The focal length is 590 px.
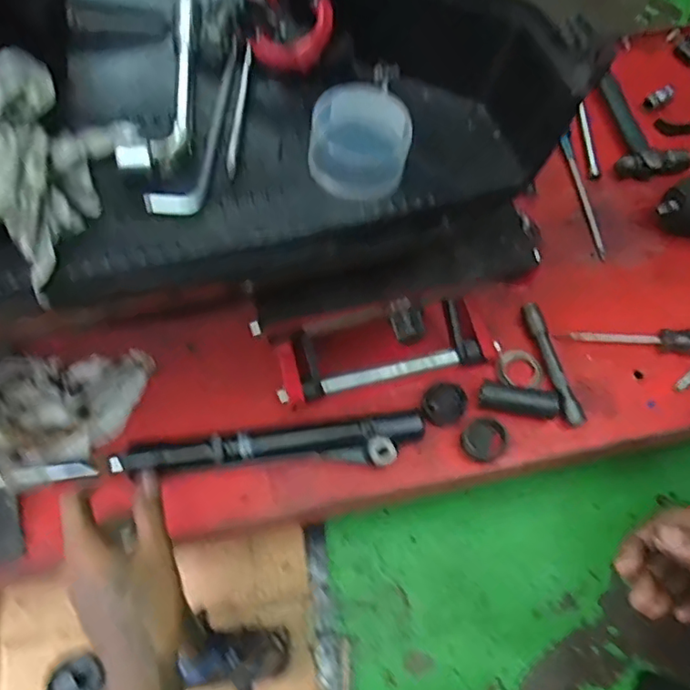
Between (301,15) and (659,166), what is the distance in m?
0.567

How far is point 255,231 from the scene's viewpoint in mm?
342

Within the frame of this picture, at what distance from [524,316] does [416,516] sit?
274 millimetres

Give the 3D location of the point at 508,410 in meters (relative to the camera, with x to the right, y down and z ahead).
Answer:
(0.173, 0.070, 0.625)

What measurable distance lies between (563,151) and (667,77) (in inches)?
9.91

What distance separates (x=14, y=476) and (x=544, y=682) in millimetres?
597

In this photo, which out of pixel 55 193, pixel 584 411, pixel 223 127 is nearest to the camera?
pixel 55 193

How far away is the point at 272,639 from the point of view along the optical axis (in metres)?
0.620

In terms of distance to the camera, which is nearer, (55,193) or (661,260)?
(55,193)

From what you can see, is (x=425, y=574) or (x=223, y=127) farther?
(x=425, y=574)

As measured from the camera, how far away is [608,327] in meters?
0.692

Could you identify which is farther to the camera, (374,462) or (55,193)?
(374,462)

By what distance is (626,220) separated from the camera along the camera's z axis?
29.81 inches

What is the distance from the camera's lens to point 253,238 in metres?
0.340

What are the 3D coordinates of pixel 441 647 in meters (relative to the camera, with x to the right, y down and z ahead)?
(0.107, 0.339, 0.660)

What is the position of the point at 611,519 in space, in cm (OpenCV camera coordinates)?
(32.9, 21.6, 73.0)

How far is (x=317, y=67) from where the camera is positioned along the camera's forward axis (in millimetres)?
386

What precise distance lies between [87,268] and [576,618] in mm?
647

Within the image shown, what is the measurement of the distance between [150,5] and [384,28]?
17.4 cm

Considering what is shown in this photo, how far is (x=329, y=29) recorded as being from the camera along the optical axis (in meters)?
0.374

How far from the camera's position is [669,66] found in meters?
0.876

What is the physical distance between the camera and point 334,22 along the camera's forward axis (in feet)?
1.228

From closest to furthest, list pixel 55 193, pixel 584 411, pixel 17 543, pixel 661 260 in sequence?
pixel 55 193 → pixel 17 543 → pixel 584 411 → pixel 661 260
